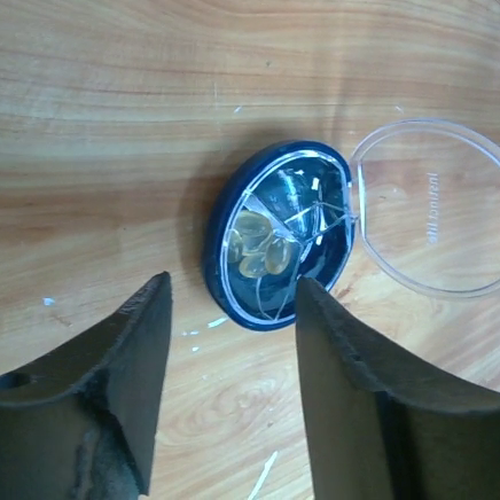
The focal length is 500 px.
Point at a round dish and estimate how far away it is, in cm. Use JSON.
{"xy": [215, 250], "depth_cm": 17.2}
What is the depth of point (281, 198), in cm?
18.4
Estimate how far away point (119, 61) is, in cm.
14.3
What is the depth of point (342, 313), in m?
0.114
